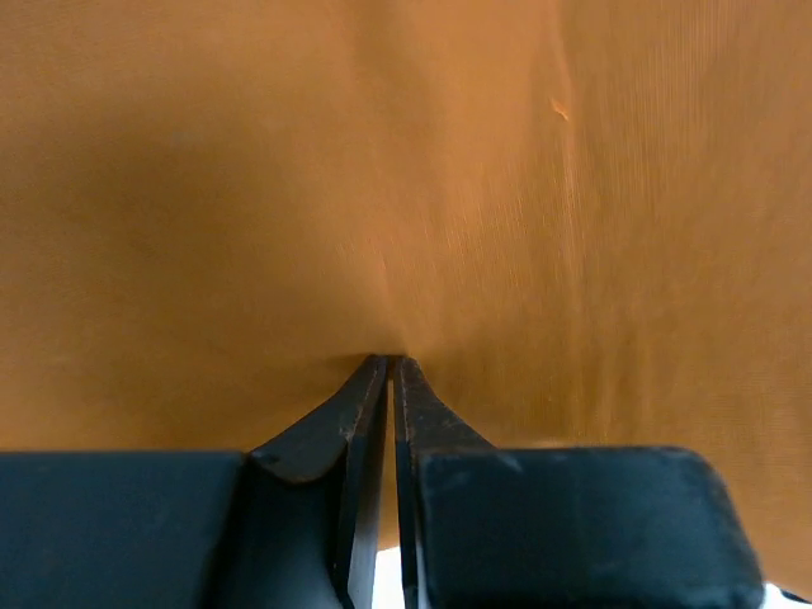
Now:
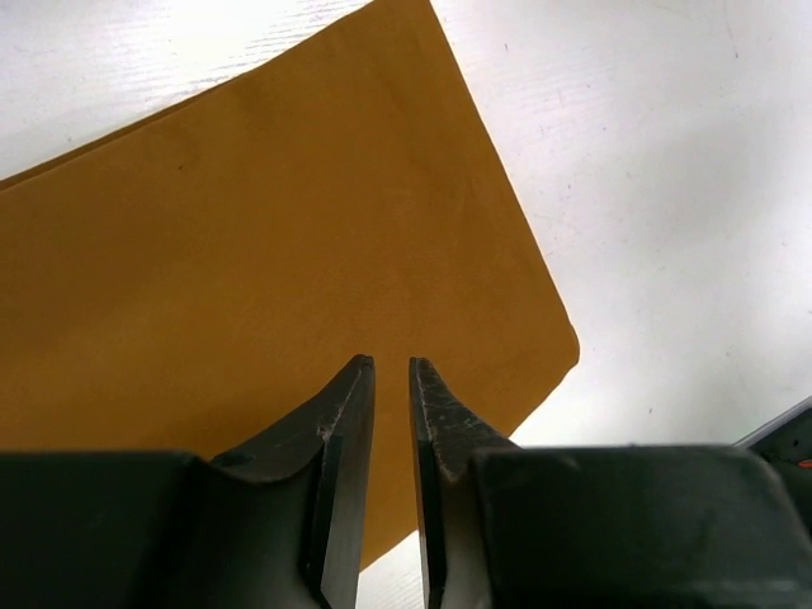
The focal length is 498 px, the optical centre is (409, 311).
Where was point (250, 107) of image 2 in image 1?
out of view
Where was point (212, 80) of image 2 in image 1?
out of view
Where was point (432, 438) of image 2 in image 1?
on the gripper
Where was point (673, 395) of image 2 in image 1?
out of view
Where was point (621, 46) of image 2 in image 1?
out of view
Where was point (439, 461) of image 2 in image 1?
on the gripper
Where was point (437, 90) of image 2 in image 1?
out of view
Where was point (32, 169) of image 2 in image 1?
out of view
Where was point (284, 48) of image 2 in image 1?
out of view
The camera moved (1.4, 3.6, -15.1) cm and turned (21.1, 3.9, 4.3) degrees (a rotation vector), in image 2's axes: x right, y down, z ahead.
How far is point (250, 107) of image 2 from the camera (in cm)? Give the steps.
Same point in image 1: out of view, so can't triangulate
Depth by eye ~ 23.3 cm
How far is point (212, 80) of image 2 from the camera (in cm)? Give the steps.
Same point in image 1: out of view, so can't triangulate
Depth by eye ~ 23.6 cm
